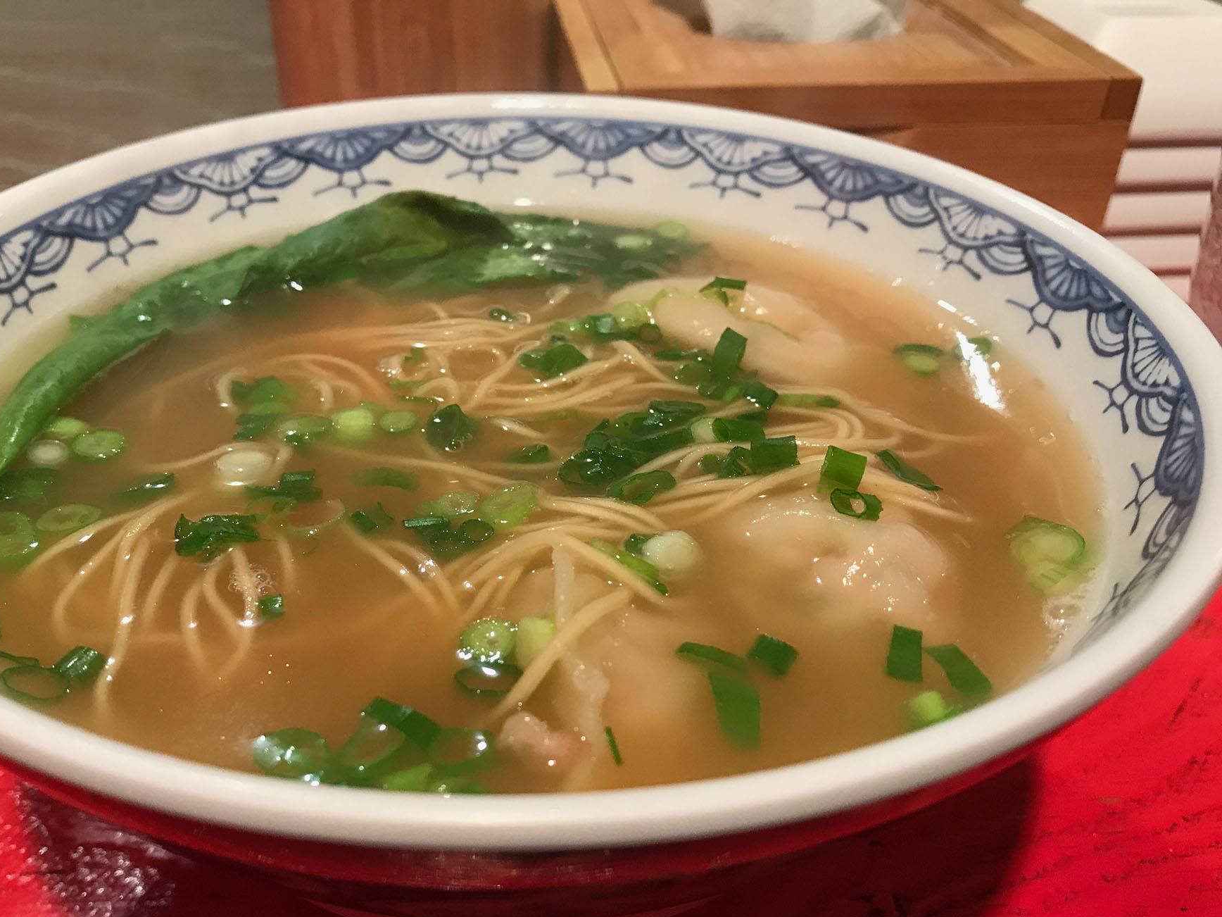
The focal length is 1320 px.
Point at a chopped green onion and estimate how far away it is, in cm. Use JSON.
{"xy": [212, 534], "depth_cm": 20.9}
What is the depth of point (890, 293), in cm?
27.7
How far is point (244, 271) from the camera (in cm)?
27.6
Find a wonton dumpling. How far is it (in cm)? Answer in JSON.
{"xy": [845, 558], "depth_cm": 20.5}
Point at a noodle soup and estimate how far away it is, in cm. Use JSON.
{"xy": [532, 525], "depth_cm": 21.4}
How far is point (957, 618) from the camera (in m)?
0.198
